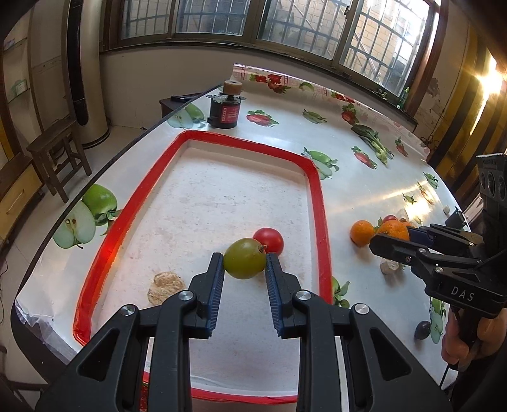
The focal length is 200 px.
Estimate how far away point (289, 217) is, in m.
0.24
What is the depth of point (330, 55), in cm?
100.1
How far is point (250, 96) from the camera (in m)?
0.52
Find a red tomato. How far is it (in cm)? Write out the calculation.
Position in the image: (266, 236)
Edges: (260, 228), (281, 252)
Size in pixels = sqrt((281 - 260)^2 + (252 - 228)^2) = 32 px
Actual size: about 3.1 cm
Distance = focal length * actual size / size in pixels = 200 * 3.1 / 32 = 19.4 cm
